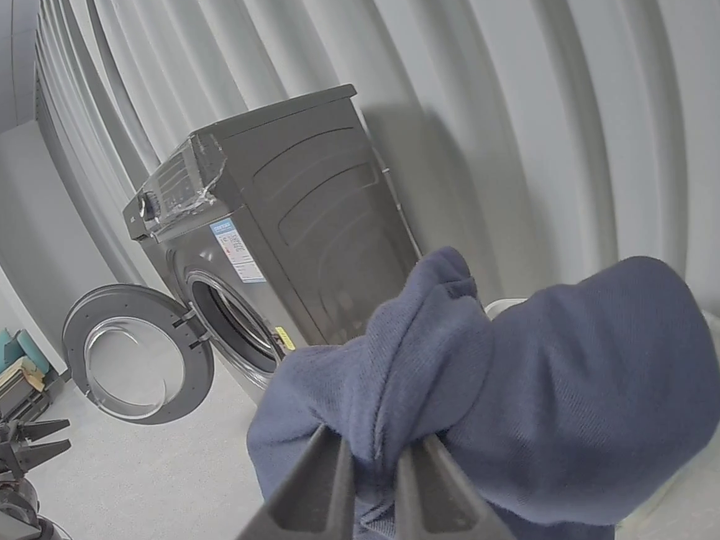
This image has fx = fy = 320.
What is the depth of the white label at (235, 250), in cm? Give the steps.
Actual span ≈ 10.9 cm
Opposite edges: (219, 221), (254, 282)
Span in pixels = √((254 - 219)² + (282 - 221)²) = 70 px
Depth = focal length × actual span / span in pixels = 320 × 10.9 / 70 = 49.8 cm
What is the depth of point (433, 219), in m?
0.861
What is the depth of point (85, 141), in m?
1.634
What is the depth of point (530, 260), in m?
0.803
